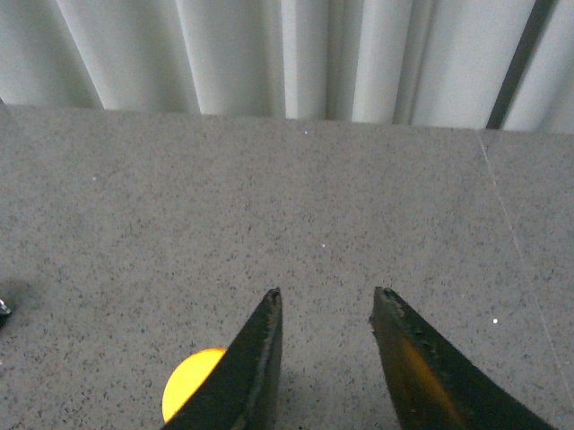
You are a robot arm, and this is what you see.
### Of point 464,245 and point 125,348, which lies nearer to the camera? Answer in a sentence.
Between point 464,245 and point 125,348, the one more in the foreground is point 125,348.

### Which has the lower depth value, point 43,150 or point 161,322? Answer in a sentence.
Measured from the camera, the closer of point 43,150 and point 161,322 is point 161,322.

### Is the distance from the camera to point 551,94 smaller than the distance from the camera to point 76,342?
no

### Range to point 354,85? Answer in a sentence.
The distance between the lens and point 354,85 is 427 mm.

### How far apart are point 464,245 and point 551,94 in real space, point to point? Answer in a sentence.
The Euclidean distance from point 464,245 to point 551,94 measures 228 mm.

### I'm wondering how far point 354,85 is from point 43,150. Answer in a sentence.
As the crow flies, point 43,150 to point 354,85 is 377 mm.

